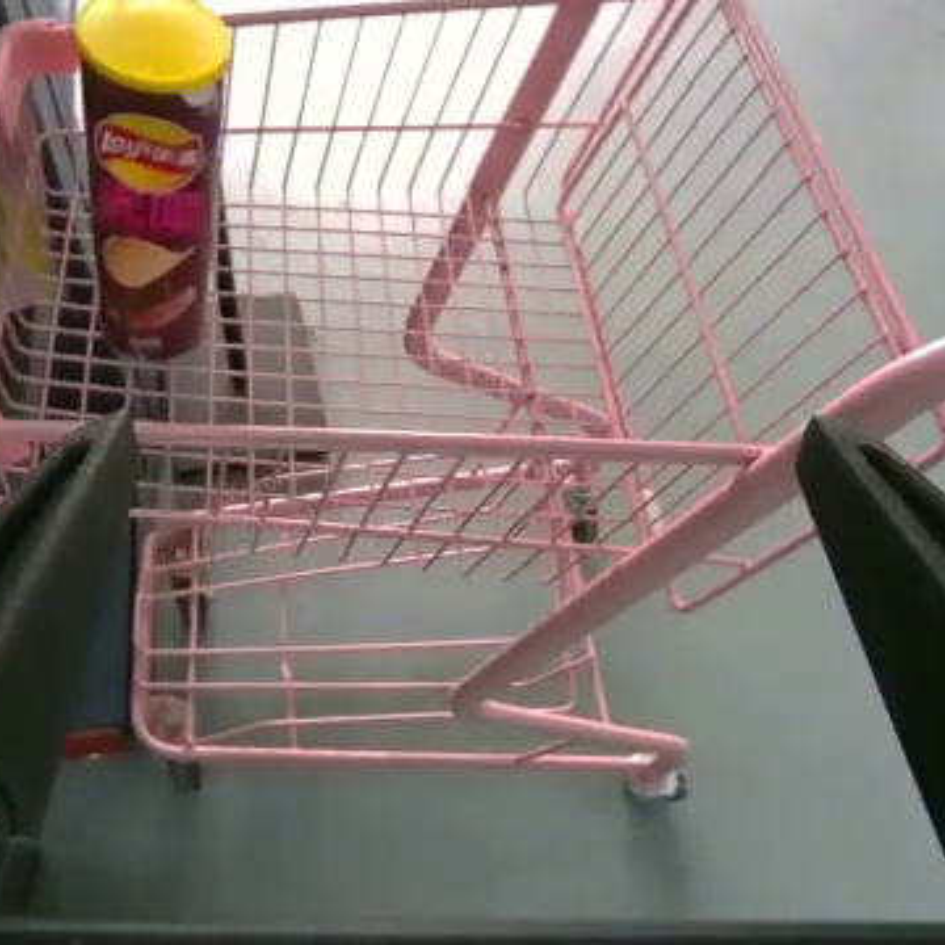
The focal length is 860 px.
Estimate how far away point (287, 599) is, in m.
1.08
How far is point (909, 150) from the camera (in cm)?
174.3
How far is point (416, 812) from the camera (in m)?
1.00
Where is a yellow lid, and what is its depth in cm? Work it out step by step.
Location: (153, 43)
Edge pixels: (80, 47), (232, 47)
Apparent size = 232 - 80 = 152 px
True size: about 6.6 cm
Depth = focal length * true size / apparent size = 860 * 6.6 / 152 = 37.3 cm
